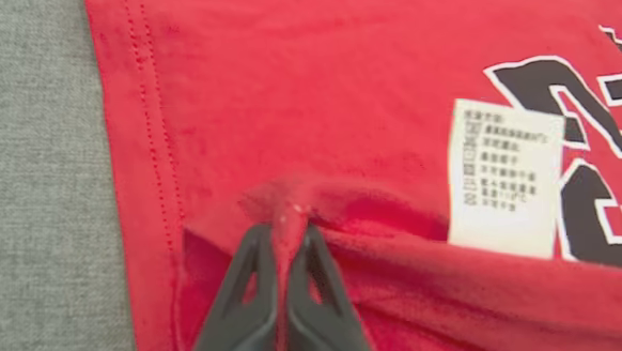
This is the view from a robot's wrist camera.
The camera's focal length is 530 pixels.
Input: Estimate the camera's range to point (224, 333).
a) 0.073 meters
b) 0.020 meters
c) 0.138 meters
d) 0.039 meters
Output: a
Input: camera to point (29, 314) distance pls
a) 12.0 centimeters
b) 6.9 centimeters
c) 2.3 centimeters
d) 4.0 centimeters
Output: a
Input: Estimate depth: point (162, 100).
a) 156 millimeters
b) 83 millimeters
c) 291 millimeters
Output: a
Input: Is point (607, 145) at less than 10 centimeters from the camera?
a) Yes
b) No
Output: b
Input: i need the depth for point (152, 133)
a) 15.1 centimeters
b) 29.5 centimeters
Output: a
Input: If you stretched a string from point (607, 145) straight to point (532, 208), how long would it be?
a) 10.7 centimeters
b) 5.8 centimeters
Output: a
